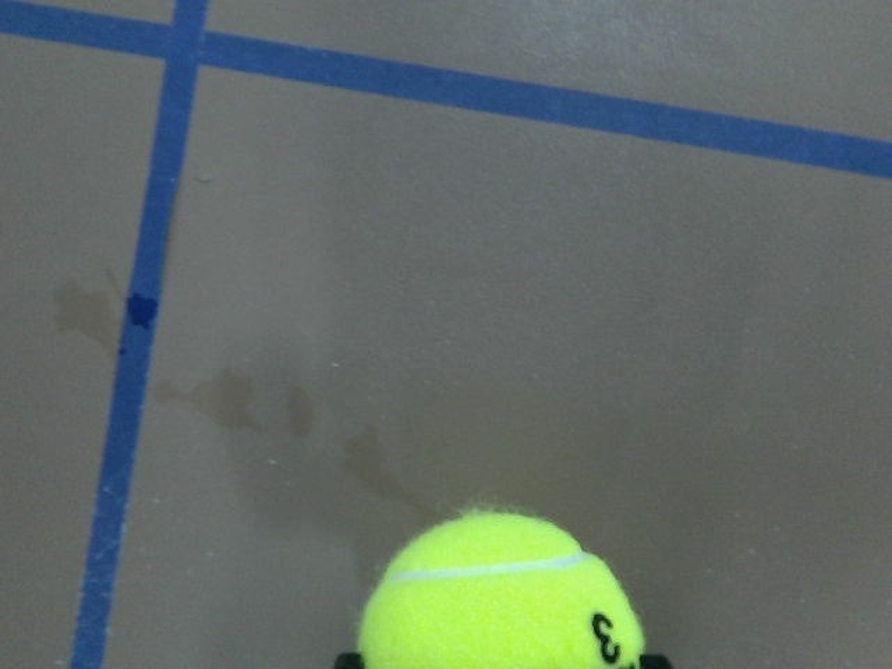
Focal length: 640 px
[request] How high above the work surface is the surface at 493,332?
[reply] 0 mm.
